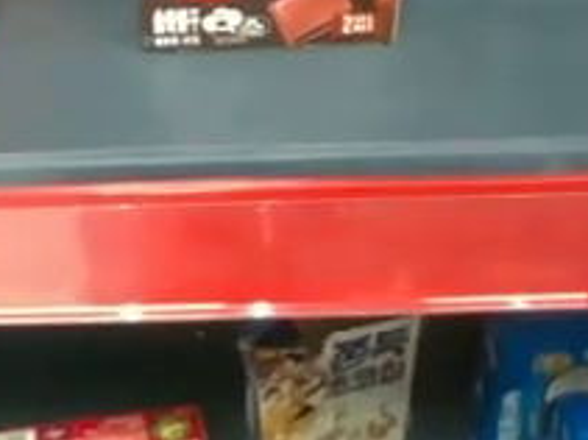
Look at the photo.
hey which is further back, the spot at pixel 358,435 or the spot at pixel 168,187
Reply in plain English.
The spot at pixel 358,435, it's more distant.
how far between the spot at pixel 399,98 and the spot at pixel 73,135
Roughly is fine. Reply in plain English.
About 106 mm apart.
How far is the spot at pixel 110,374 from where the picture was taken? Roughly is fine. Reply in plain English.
Roughly 663 mm from the viewpoint.
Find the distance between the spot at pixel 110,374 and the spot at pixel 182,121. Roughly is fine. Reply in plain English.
It's about 417 mm.
